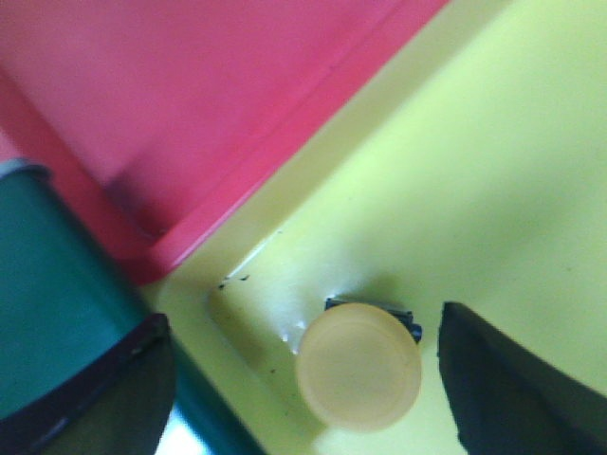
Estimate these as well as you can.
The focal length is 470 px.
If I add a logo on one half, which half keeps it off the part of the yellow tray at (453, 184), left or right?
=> left
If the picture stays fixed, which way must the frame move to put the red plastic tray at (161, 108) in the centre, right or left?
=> left
